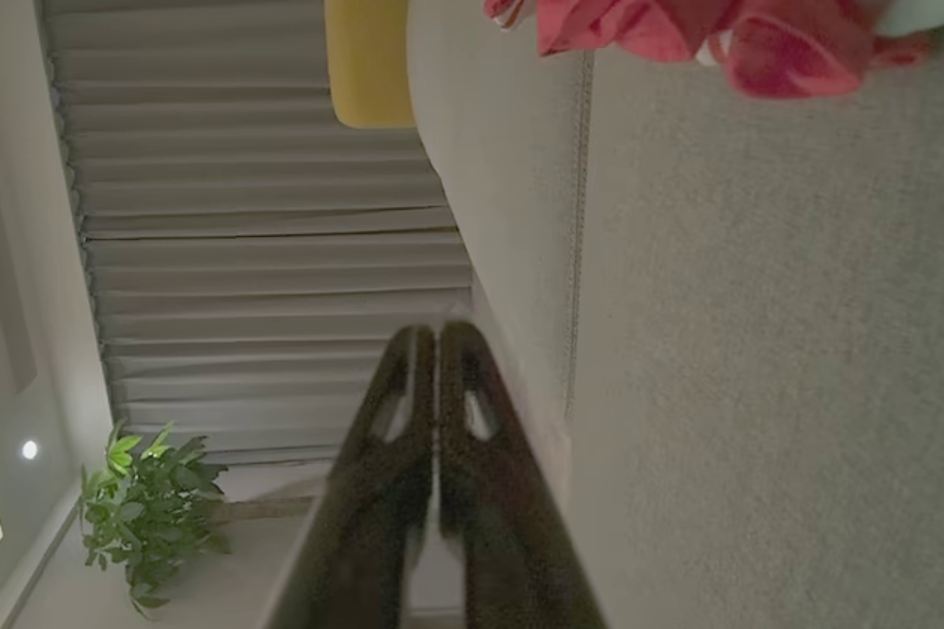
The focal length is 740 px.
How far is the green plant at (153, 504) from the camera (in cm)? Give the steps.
Physical size ≈ 73.0 cm
Endpoints: (152, 442), (155, 607)
Apparent size = √((155 − 152)² + (607 − 442)²) = 165 px
Distance = focal length × physical size / apparent size = 740 × 73.0 / 165 = 327.4 cm
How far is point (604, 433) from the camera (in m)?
0.357
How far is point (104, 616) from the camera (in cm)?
319.9
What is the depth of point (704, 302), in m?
0.237
